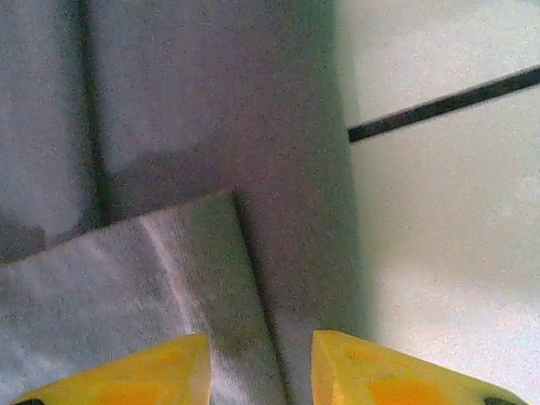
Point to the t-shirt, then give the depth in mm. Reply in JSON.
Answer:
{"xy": [197, 68], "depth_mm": 140}

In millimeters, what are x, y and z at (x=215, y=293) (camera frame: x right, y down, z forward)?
(-17, 28, 133)

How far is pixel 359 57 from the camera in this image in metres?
0.11

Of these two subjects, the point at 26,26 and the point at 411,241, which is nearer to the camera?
the point at 411,241

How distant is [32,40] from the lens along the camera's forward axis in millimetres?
155

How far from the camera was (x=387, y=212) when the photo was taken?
11.1cm

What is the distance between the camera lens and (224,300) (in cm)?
13.3

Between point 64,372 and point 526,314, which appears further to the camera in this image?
point 64,372

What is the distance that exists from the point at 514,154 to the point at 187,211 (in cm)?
8.5

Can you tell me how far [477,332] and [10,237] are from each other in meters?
0.17

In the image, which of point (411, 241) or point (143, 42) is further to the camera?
point (143, 42)

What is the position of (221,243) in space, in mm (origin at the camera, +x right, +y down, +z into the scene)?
(-15, 12, 132)

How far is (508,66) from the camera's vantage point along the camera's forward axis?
0.10 meters

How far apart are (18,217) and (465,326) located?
0.529 feet

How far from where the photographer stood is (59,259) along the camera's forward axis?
0.15m

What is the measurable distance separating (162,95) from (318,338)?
0.325ft

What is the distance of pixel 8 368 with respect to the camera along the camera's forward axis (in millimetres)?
168

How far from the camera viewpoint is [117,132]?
0.16 meters
